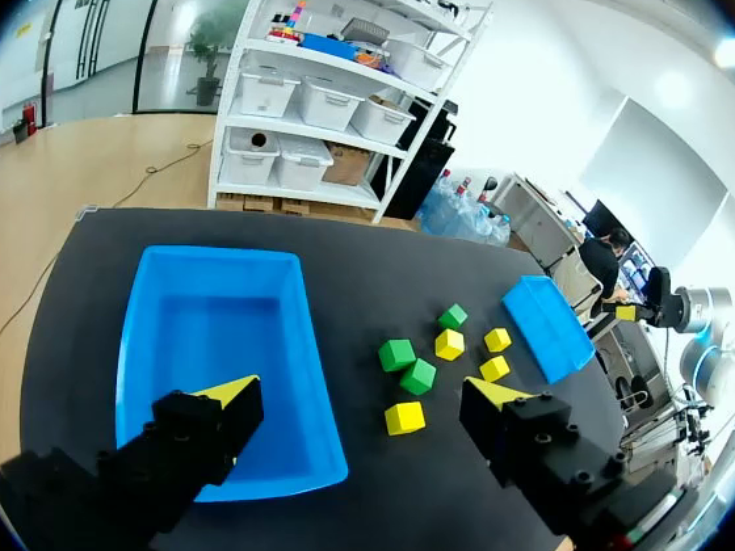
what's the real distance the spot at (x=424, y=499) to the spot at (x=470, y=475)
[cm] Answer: about 7.5 cm
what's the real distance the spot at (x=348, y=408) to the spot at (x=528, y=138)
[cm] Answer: about 305.4 cm
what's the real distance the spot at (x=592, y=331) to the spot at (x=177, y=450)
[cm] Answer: about 288.1 cm
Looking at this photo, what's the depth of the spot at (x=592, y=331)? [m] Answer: about 1.905 m
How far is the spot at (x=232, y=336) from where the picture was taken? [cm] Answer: about 26.6 cm
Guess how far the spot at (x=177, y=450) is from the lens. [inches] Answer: about 1.9 in
